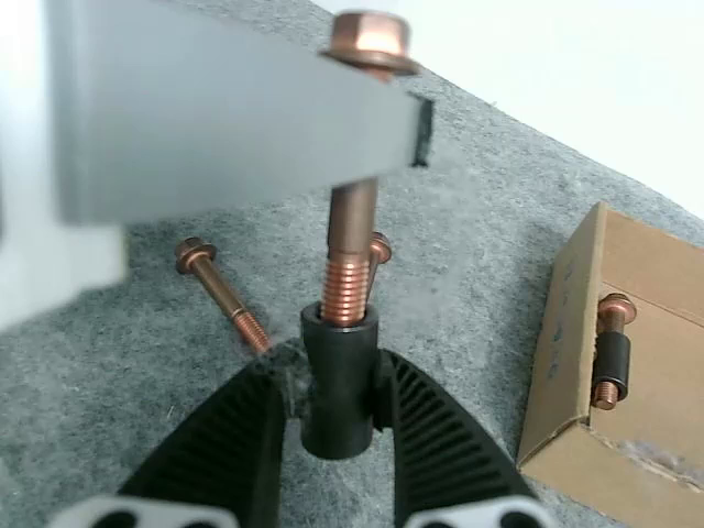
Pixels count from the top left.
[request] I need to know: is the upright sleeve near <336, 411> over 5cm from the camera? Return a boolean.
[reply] True
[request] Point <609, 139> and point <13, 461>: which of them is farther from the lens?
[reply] Point <609, 139>.
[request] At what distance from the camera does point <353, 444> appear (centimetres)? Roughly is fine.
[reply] 12cm.
